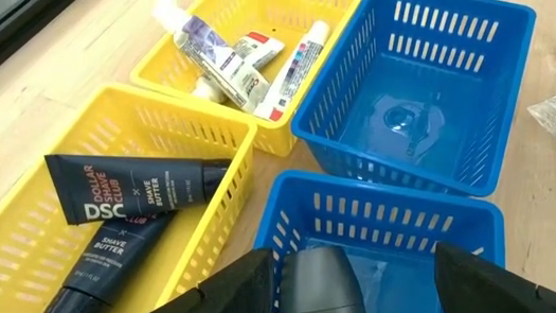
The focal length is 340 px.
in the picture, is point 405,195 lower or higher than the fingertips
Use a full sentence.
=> Point 405,195 is higher in the picture.
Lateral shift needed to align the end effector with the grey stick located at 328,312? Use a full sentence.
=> With respect to the gripper tips, the lateral displacement of the grey stick located at 328,312 is 0.7 cm to the left.
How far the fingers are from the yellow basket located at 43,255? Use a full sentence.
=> From the end effector fingertips to the yellow basket located at 43,255 it is 19.2 cm.
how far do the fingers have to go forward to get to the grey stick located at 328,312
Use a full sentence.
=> The grey stick located at 328,312 lies ahead of the gripper tips, along the gripper axis, by 3.2 cm.
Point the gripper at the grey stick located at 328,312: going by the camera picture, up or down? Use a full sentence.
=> To line up on the grey stick located at 328,312, the camera view shows the gripper should go down.
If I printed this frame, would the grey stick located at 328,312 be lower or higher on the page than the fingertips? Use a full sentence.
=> In the frame, the grey stick located at 328,312 appears lower than the fingertips.
